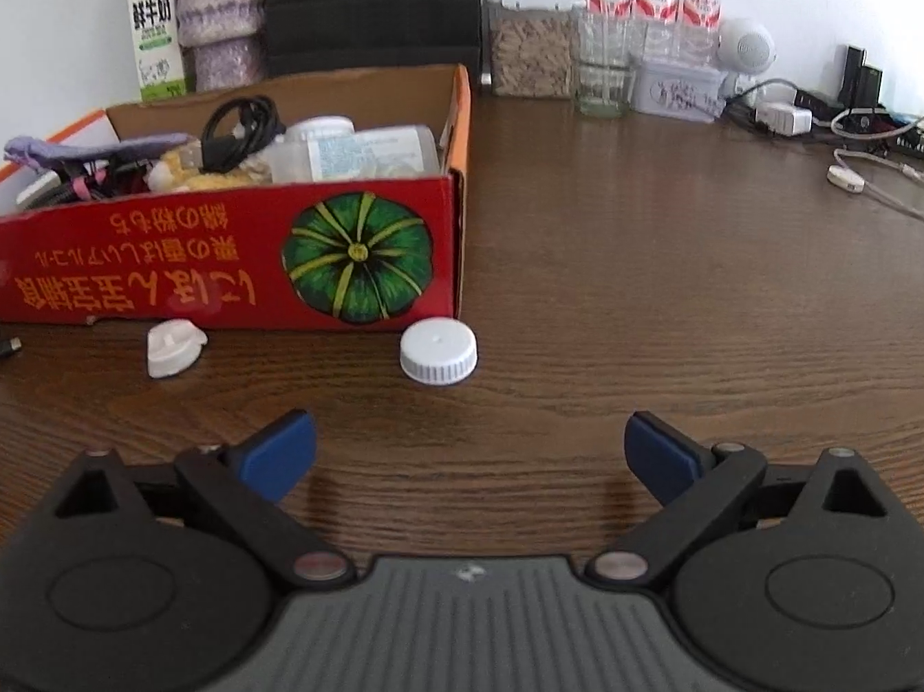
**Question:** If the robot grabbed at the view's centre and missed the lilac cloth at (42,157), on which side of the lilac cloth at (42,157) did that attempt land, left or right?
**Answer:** right

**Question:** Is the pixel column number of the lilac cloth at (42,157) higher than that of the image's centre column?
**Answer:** no

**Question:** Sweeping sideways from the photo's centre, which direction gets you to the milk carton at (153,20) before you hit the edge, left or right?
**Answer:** left

